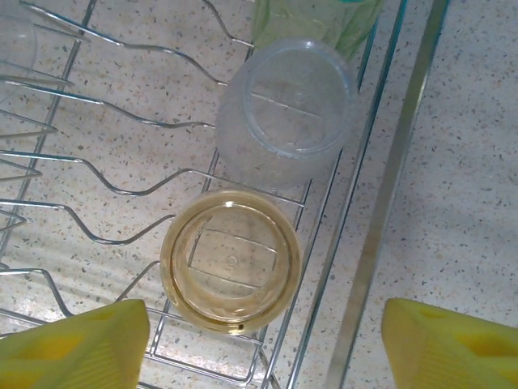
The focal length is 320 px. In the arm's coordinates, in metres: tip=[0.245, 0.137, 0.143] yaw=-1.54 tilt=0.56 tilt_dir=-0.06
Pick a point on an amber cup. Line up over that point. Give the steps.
Amber cup: at (231, 259)
Where the gripper would land: (254, 264)
Offset right in the image ≈ -0.017 m
Offset up in the image ≈ 0.005 m
Image right, in the arm's axes = (cos(yaw), sin(yaw)) = (cos(-1.54), sin(-1.54)) = (0.031, -1.000)
Image up, in the arm's axes = (-sin(yaw), cos(yaw)) = (1.000, 0.031)
Move = offset right × image right + offset up × image up = -0.017 × (0.031, -1.000) + 0.005 × (1.000, 0.031) = (0.004, 0.017) m
New position = tip + move = (0.245, 0.137) + (0.004, 0.017) = (0.249, 0.154) m
Length of the move = √(0.004² + 0.017²) = 0.017 m
Already lined up (within 0.02 m)? 0.017 < 0.02, so yes
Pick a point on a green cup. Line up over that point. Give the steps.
Green cup: at (316, 20)
Where the gripper would land: (254, 264)
Offset right in the image ≈ 0.031 m
Offset up in the image ≈ 0.128 m
Image right, in the arm's axes = (cos(yaw), sin(yaw)) = (cos(-1.54), sin(-1.54)) = (0.031, -1.000)
Image up, in the arm's axes = (-sin(yaw), cos(yaw)) = (1.000, 0.031)
Move = offset right × image right + offset up × image up = 0.031 × (0.031, -1.000) + 0.128 × (1.000, 0.031) = (0.129, -0.027) m
New position = tip + move = (0.245, 0.137) + (0.129, -0.027) = (0.374, 0.110) m
Length of the move = √(0.129² + (-0.027)²) = 0.132 m
Already lined up (within 0.02 m)? 0.132 ≥ 0.02, so no
